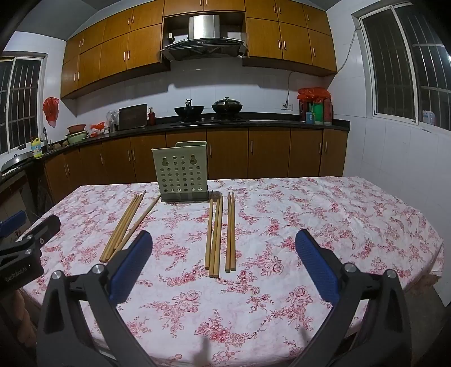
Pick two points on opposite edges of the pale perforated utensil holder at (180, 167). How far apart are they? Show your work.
True size ≈ 12.8 cm
Edge pixels: (156, 172), (207, 170)
Apparent size = √((207 − 156)² + (172 − 170)²) = 51 px
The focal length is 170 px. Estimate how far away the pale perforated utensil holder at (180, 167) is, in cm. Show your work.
Depth = focal length × true size / apparent size = 170 × 12.8 / 51 = 42.7 cm
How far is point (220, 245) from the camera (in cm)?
28.8
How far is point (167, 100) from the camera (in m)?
1.850
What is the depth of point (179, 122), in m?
1.698
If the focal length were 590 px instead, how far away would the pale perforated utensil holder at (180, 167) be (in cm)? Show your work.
Depth = focal length × true size / apparent size = 590 × 12.8 / 51 = 148.1 cm
